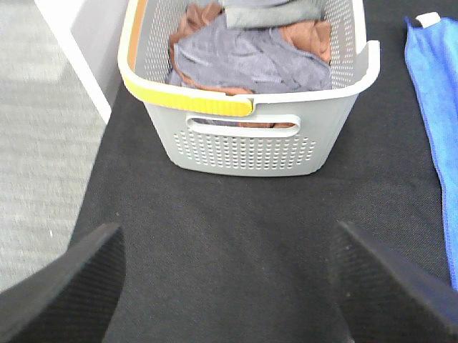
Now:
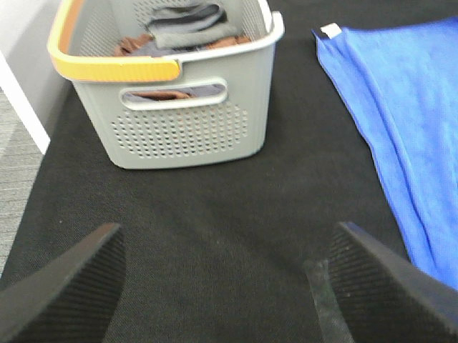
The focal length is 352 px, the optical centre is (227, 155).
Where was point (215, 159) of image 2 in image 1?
[271, 174]
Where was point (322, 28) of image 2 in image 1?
[418, 17]
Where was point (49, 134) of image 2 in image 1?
[110, 105]
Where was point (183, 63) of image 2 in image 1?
[257, 104]
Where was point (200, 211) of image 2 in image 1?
[248, 229]
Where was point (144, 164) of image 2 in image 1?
[200, 168]
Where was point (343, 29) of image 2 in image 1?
[442, 19]
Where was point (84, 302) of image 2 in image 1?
on the gripper
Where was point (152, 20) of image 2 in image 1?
out of view
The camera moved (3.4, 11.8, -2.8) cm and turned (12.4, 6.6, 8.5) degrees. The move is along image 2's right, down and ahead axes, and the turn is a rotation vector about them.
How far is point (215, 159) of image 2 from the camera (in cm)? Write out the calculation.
In image 1: (271, 174)
Lens distortion: small
Without the rotation = (271, 174) rotated by (-12.4, -6.6, -8.5) degrees = (239, 248)
Disparity in y = 248 - 159 = 89 px
Pixels from centre = 248 - 155 = 93 px
Depth = (focal length · move down - pixels from centre · move ahead) / disparity = (352 · 11.8 - 93 · (-2.8)) / 89 = (4153.6 - (-260.4)) / 89 = 4414 / 89 = 49.6 cm
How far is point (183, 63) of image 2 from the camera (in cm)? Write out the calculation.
In image 1: (257, 104)
Lens distortion: small
Without the rotation = (257, 104) rotated by (-12.4, -6.6, -8.5) degrees = (214, 180)
Disparity in y = 180 - 63 = 117 px
Pixels from centre = 180 - 155 = 25 px
Depth = (focal length · move down - pixels from centre · move ahead) / disparity = (352 · 11.8 - 25 · (-2.8)) / 117 = (4153.6 - (-70)) / 117 = 4223.6 / 117 = 36.1 cm
